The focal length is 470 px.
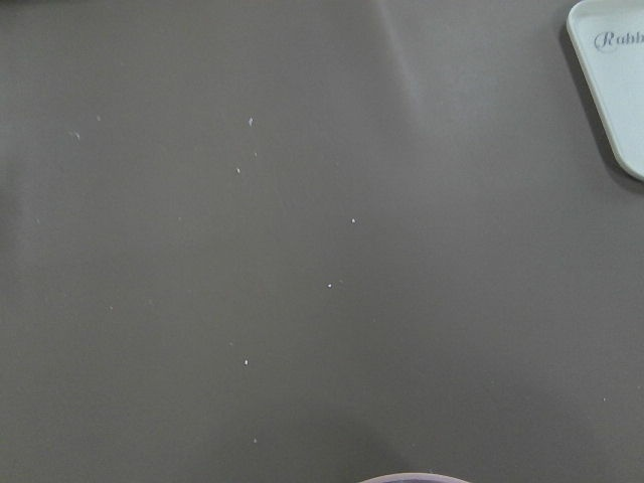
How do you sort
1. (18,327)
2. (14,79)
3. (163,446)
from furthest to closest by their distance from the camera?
(14,79) > (18,327) > (163,446)

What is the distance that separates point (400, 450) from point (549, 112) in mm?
352

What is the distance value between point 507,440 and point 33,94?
1.749 ft

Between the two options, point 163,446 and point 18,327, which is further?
point 18,327

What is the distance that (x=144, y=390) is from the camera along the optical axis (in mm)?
373

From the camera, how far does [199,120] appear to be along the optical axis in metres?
0.454

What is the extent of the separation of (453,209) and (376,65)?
0.172 metres

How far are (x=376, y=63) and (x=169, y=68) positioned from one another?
211mm

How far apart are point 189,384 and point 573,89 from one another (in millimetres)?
464

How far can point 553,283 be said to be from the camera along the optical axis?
41.1cm

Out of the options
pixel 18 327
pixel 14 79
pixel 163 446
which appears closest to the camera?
pixel 163 446

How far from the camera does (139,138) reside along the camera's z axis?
1.462 ft

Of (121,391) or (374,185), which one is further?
(374,185)

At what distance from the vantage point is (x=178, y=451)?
0.360m

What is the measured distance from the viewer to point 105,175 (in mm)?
432

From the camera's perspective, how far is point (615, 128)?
1.514ft

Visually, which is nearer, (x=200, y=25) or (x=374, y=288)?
(x=374, y=288)

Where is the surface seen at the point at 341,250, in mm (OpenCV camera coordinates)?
(17, 5, 416)

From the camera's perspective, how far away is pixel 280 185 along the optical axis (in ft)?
1.423

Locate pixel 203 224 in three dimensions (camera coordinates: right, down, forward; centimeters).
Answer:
(-10.6, -1.7, 41.9)

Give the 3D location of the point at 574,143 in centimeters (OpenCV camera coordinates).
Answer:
(24.6, -9.9, 45.6)

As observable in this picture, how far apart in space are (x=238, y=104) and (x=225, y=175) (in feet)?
0.258

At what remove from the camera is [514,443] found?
0.368 metres
